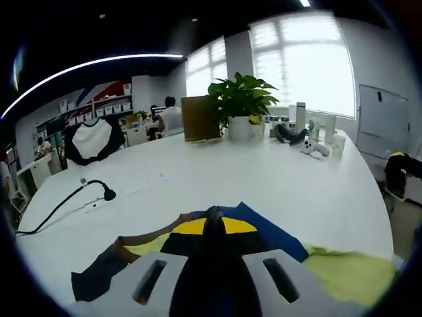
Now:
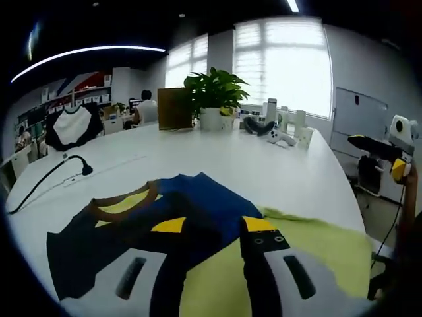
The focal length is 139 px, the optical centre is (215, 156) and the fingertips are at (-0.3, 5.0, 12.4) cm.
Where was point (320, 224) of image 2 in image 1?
[358, 256]
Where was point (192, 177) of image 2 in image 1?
[233, 209]
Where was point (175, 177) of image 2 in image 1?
[211, 208]
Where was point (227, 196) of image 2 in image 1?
[274, 234]
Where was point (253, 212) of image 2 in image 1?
[300, 252]
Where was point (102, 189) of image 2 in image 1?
[129, 217]
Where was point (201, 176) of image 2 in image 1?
[243, 208]
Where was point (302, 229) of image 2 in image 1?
[343, 264]
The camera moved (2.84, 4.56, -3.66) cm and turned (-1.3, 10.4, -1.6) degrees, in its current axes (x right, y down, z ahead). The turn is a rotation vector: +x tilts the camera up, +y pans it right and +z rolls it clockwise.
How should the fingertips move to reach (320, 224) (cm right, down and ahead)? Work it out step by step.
Match in image 1: (358, 256)
Lens distortion: too large to triangulate
Depth by eye ≈ 14.8 cm
Right of the camera ≈ 16.1 cm
Down from the camera ≈ 10.4 cm
Offset = (right, down, depth) - fingertips = (16.1, 10.4, 14.8) - (-0.3, 5.0, 12.4) = (16.4, 5.4, 2.4) cm
Between the fingers? no
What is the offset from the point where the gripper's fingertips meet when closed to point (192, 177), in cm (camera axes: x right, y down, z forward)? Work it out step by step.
Match in image 1: (233, 209)
Lens distortion: too large to triangulate
Depth by eye ≈ 27.0 cm
Right of the camera = (x - centre x) · depth / focal length = (192 - 215) · 27.0 / 139 = -4.5 cm
Down from the camera = (y - centre y) · depth / focal length = (177 - 156) · 27.0 / 139 = 4.1 cm
Offset = (right, down, depth) - fingertips = (-4.5, 4.1, 27.0) - (-0.3, 5.0, 12.4) = (-4.2, -0.9, 14.6) cm
Between the fingers? no
